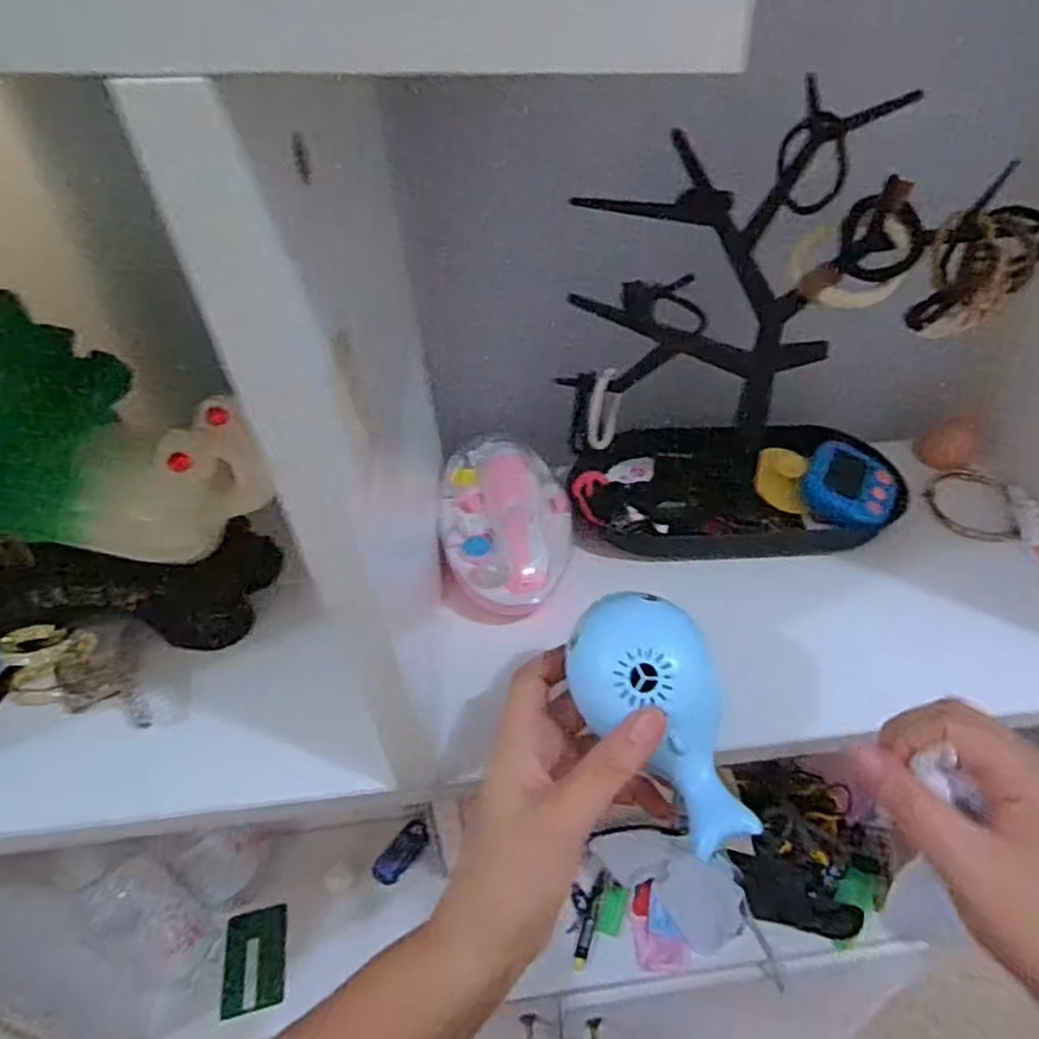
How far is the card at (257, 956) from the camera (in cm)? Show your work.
Endpoints: (254, 909), (251, 1013)
Real size ≈ 9.7 cm
Size in pixels = sqrt((254 - 251)^2 + (1013 - 909)^2) = 104 px
Focal length ≈ 710 px
Distance = focal length * real size / size in pixels = 710 * 9.7 / 104 = 66.2 cm
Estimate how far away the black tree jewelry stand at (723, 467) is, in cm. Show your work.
Endpoints: (809, 73), (809, 555)
Real size ≈ 29.4 cm
Size in pixels = 555 - 73 = 482 px
Distance = focal length * real size / size in pixels = 710 * 29.4 / 482 = 43.3 cm
